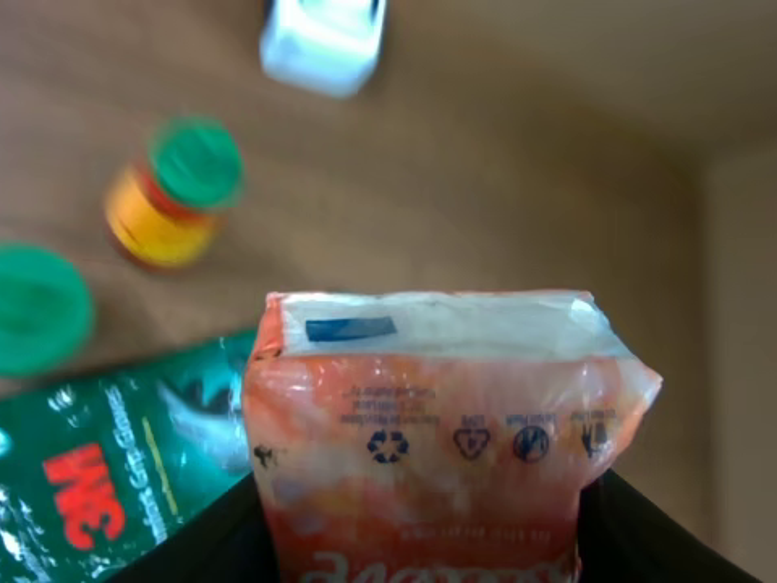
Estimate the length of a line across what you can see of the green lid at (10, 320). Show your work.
Physical span ~ 6.4 cm
Endpoints: (10, 245), (10, 374)
Span in the image = 374 - 245 = 129 px
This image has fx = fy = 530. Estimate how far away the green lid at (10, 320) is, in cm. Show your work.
Distance from the camera = focal length * physical span / span in the image = 530 * 6.4 / 129 = 26.3 cm
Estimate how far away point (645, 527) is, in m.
0.065
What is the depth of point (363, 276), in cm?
47.0
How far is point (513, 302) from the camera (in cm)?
8.4
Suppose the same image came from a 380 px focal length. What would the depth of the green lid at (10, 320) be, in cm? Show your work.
Distance from the camera = focal length * physical span / span in the image = 380 * 6.4 / 129 = 18.9 cm
